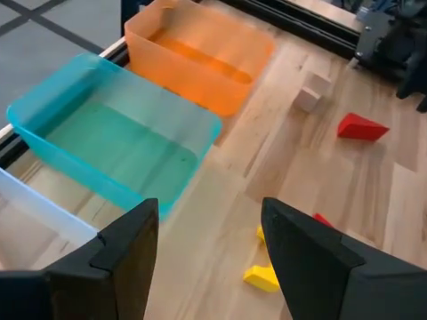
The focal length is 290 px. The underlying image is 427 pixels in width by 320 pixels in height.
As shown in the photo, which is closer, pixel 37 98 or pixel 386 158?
pixel 37 98

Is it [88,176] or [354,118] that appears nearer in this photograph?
[88,176]

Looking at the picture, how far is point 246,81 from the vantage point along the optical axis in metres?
0.454

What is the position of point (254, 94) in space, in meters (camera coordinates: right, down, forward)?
(0.062, -0.100, 0.445)

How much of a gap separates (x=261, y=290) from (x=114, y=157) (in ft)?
0.698

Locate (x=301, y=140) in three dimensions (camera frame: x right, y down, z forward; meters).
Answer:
(0.121, -0.027, 0.413)

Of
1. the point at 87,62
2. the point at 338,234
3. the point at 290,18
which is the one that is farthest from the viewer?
the point at 290,18

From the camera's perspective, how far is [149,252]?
0.284 ft

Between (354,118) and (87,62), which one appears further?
(354,118)

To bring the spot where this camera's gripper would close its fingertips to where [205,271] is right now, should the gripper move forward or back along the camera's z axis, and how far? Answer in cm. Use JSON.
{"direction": "forward", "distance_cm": 17.3}

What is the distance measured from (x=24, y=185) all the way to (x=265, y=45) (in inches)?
14.30

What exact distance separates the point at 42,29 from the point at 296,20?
65.64 inches

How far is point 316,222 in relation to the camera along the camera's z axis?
3.36 inches

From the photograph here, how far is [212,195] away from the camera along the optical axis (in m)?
0.332

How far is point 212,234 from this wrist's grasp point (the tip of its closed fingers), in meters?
0.205

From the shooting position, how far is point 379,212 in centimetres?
37.4

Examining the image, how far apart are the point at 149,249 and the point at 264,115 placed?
1.189ft

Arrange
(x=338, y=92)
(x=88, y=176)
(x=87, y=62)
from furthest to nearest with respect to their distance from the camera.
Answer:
(x=338, y=92)
(x=87, y=62)
(x=88, y=176)

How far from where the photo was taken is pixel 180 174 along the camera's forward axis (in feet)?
1.101

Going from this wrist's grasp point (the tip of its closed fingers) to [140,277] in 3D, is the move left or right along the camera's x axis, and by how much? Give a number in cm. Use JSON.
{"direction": "left", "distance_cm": 2.0}

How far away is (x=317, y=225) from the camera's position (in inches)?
3.29

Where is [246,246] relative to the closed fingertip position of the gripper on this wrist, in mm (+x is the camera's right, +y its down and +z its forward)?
(33, 72, 197)

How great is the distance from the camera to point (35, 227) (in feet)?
0.867

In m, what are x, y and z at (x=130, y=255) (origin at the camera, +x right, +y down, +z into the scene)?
(-0.020, 0.023, 0.067)

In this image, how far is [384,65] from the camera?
0.534m

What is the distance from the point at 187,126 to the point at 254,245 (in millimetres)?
152

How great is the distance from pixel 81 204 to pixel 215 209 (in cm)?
14.4
